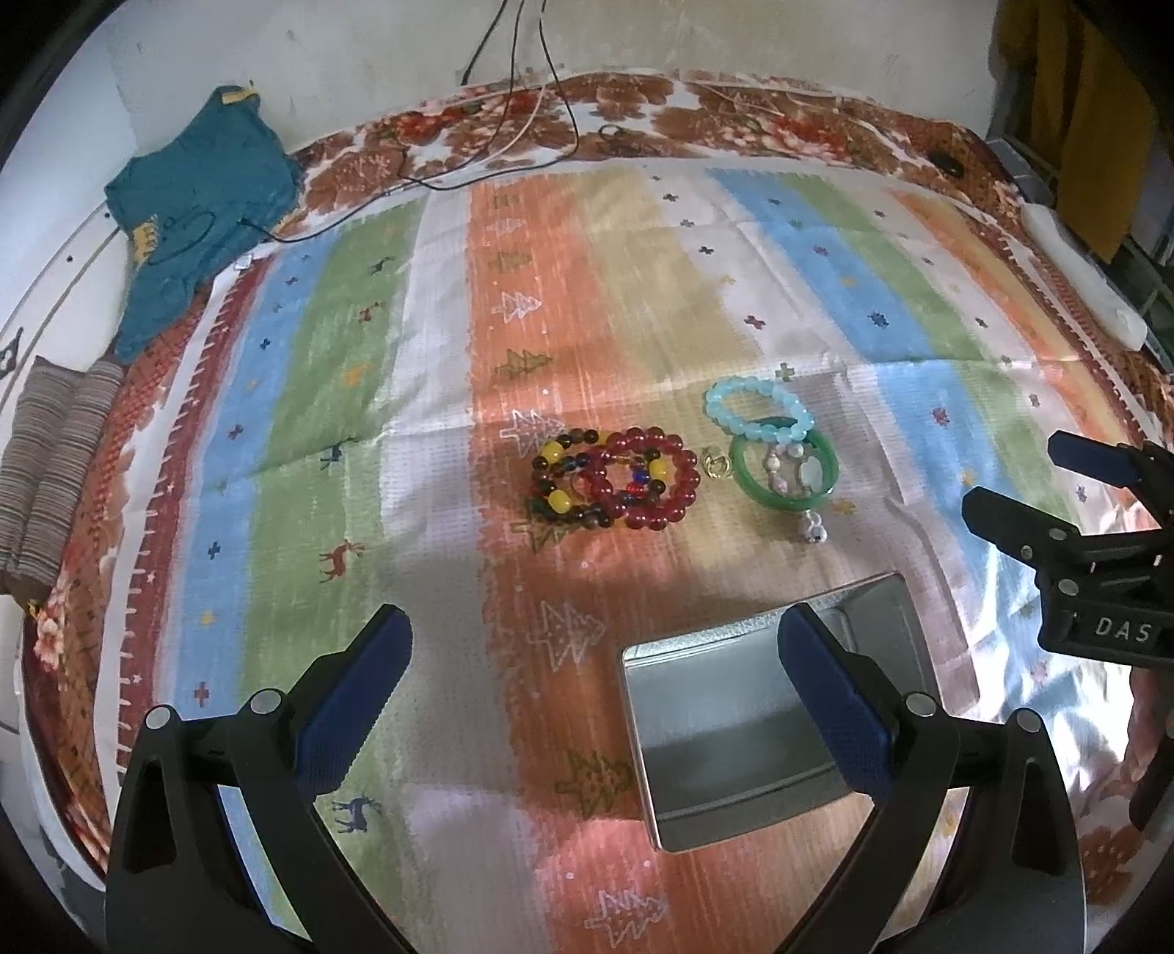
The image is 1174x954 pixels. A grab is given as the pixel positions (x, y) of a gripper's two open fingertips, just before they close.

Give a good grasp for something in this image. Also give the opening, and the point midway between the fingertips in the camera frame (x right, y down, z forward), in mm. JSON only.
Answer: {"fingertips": [[605, 764], [665, 751]], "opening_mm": 26, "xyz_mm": [18, 119, 169]}

